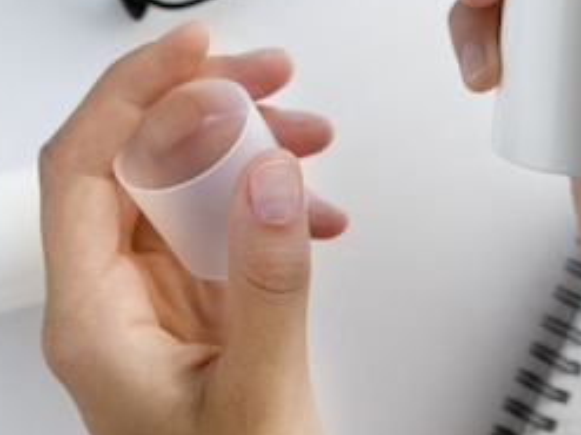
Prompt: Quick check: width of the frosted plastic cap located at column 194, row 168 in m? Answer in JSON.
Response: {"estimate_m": 0.033}

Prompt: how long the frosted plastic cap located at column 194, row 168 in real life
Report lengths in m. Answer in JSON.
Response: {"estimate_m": 0.050}

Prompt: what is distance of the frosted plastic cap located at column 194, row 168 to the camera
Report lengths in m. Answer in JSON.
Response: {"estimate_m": 0.641}

